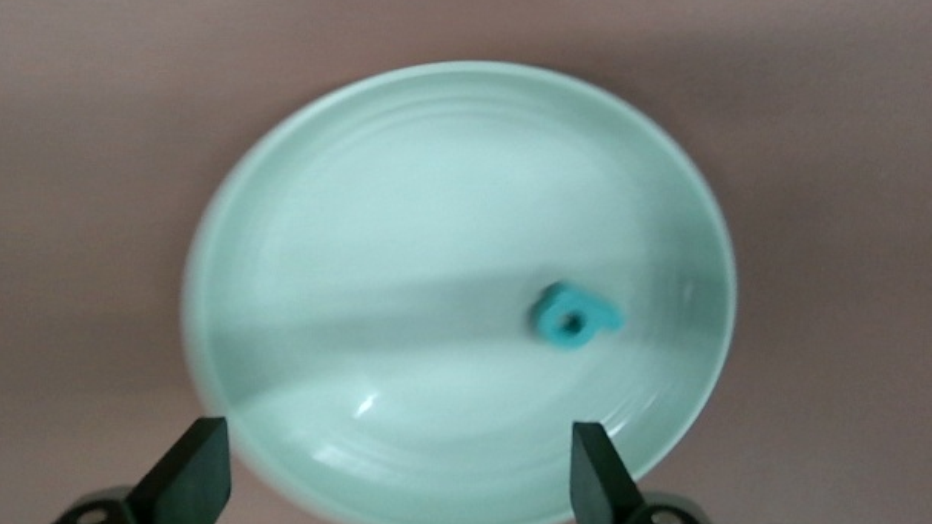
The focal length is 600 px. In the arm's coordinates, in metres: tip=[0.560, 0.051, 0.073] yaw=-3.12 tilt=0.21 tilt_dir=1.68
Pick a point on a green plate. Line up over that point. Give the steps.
Green plate: at (376, 251)
Spot straight below the gripper: (411, 308)
Gap right in the image: about -0.012 m
Gap up in the image: about 0.025 m
Image right, in the arm's axes = (cos(yaw), sin(yaw)) = (cos(-3.12), sin(-3.12)) = (-1.000, -0.022)
Image up, in the arm's axes = (-sin(yaw), cos(yaw)) = (0.022, -1.000)
Move = gap right * image right + gap up * image up = -0.012 * (-1.000, -0.022) + 0.025 * (0.022, -1.000) = (0.013, -0.025) m
New position = tip + move = (0.560, 0.051) + (0.013, -0.025) = (0.573, 0.026) m
Length of the move = sqrt(0.013^2 + (-0.025)^2) = 0.028 m
Already lined up (within 0.02 m)? 0.028 >= 0.02, so no
